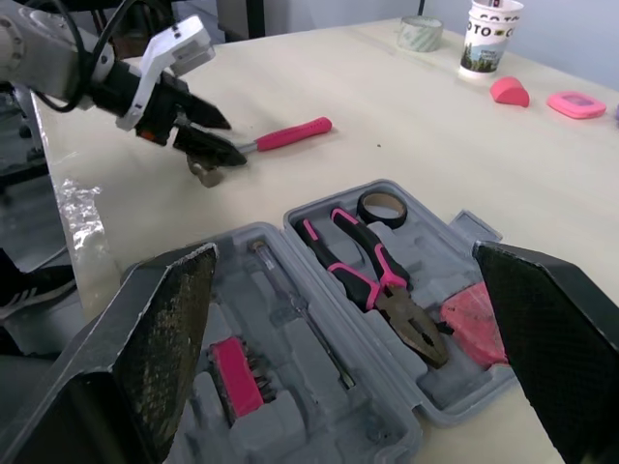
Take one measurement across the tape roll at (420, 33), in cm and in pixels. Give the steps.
True size ~ 7.5 cm
Opposite edges: (400, 30), (440, 37)
Size in pixels = sqrt((440 - 400)**2 + (37 - 30)**2) = 41 px
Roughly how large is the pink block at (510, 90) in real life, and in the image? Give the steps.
True size ~ 3.6 cm
Opposite edges: (508, 103), (513, 77)
Size in pixels = sqrt((513 - 508)**2 + (103 - 77)**2) = 26 px
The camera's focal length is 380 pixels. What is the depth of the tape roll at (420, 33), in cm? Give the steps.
Depth = focal length * true size / size in pixels = 380 * 7.5 / 41 = 69.5 cm
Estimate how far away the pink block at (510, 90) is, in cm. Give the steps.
Depth = focal length * true size / size in pixels = 380 * 3.6 / 26 = 52.6 cm
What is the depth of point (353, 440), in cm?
20.4
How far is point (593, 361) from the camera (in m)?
0.061
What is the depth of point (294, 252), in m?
0.294
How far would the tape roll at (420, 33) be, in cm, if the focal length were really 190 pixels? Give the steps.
Depth = focal length * true size / size in pixels = 190 * 7.5 / 41 = 34.8 cm
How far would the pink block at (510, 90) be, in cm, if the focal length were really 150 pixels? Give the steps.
Depth = focal length * true size / size in pixels = 150 * 3.6 / 26 = 20.8 cm
